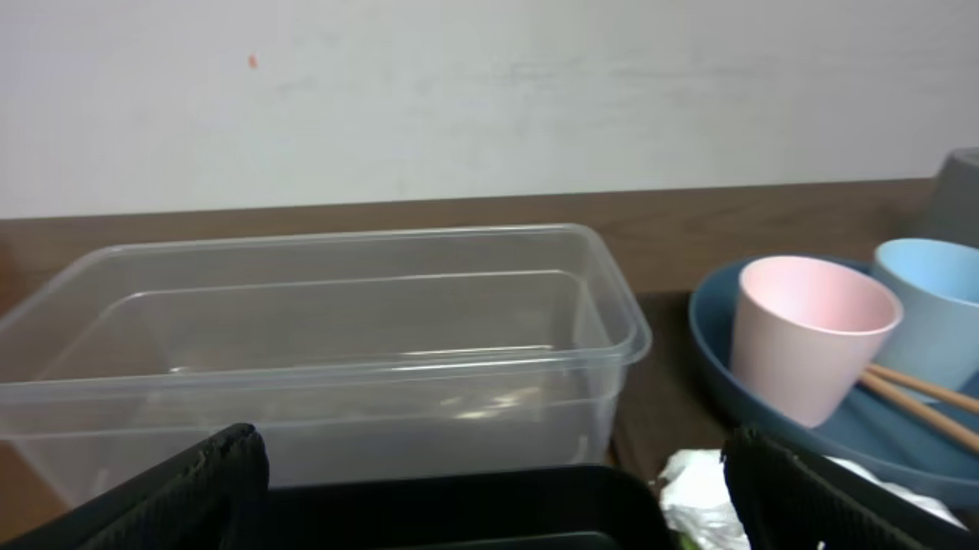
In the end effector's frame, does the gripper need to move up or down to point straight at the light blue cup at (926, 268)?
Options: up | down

down

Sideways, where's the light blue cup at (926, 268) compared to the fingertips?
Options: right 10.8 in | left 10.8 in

right 10.8 in

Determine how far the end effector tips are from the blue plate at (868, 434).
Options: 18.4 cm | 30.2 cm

30.2 cm

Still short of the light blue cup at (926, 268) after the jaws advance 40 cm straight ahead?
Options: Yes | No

No

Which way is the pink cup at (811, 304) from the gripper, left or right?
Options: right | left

right

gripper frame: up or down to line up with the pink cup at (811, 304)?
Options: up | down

down

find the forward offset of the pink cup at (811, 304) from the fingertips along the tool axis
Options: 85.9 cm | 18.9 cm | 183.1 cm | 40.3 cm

18.9 cm

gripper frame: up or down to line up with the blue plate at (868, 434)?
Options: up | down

down

